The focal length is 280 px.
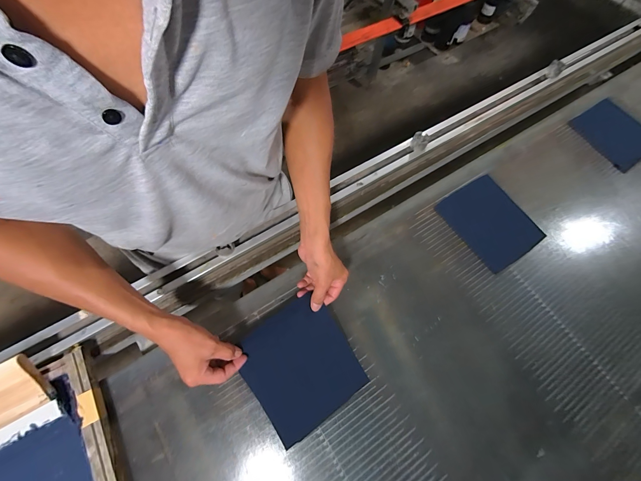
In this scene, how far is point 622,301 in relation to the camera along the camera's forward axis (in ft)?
1.935

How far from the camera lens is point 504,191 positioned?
67.7cm

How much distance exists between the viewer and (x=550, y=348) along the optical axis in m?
0.543

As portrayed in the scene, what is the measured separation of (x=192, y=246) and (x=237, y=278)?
0.155 metres

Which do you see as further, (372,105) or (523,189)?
(372,105)

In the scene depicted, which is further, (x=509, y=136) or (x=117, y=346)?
(x=509, y=136)

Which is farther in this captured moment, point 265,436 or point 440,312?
point 440,312

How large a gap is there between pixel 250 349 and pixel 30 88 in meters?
0.446

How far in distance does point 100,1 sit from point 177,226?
24.5 cm

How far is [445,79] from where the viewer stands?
1.777 m

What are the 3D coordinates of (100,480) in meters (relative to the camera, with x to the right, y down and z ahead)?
(-0.317, 0.347, 0.403)

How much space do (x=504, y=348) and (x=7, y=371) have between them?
81.3 cm

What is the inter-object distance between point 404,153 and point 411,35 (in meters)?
1.517

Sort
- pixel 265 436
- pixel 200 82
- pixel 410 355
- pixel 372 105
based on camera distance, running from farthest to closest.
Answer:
pixel 372 105 → pixel 410 355 → pixel 265 436 → pixel 200 82

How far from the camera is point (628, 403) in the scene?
1.678 feet

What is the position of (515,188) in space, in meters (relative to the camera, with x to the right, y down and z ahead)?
(0.473, -0.126, 0.677)

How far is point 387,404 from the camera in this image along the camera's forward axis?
492 mm

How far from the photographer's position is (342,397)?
495 millimetres

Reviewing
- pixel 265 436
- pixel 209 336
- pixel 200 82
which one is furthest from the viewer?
pixel 265 436

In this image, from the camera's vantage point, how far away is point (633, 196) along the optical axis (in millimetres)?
695

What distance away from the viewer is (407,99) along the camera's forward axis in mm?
1756

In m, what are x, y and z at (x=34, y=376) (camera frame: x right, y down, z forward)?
(-0.431, 0.205, 0.420)

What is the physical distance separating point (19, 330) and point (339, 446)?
1.538 meters
